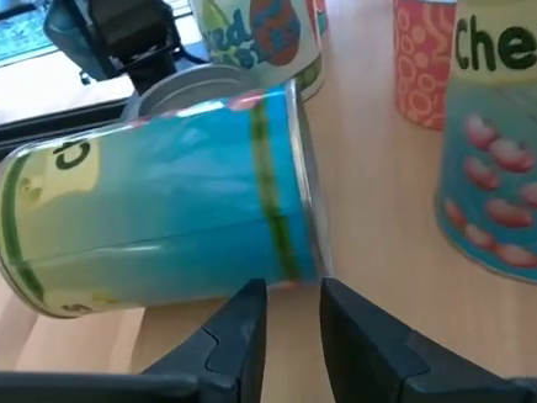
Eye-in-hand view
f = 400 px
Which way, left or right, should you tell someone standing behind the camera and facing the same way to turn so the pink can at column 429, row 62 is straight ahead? right
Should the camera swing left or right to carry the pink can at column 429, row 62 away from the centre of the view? left
